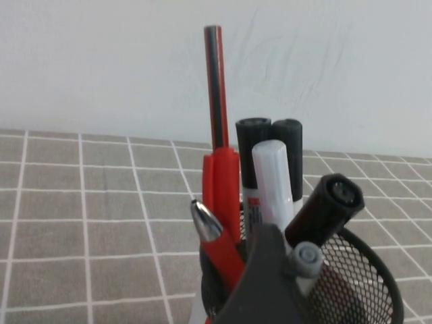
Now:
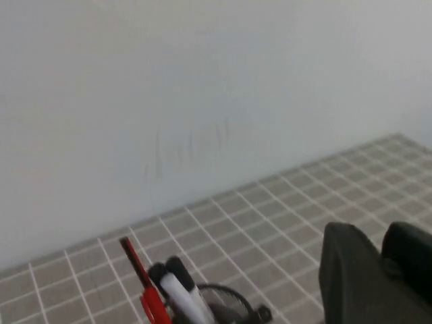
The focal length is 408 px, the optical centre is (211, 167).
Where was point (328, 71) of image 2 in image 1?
out of view
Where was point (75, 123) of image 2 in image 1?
out of view
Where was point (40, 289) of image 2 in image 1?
[27, 163]
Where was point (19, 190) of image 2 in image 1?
[51, 13]
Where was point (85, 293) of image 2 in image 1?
[87, 191]
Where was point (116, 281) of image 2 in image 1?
[135, 192]
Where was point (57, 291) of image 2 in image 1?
[49, 174]
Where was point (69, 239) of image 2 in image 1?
[90, 122]
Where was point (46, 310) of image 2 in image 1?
[24, 189]
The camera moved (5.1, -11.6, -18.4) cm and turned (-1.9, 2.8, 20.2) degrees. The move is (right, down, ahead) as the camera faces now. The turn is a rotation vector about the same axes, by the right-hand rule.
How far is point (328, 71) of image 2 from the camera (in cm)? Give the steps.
Same point in image 1: out of view, so can't triangulate
Estimated depth ≈ 68.5 cm
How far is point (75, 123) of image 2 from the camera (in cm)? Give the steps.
Same point in image 1: out of view, so can't triangulate
Estimated depth ≈ 52.4 cm
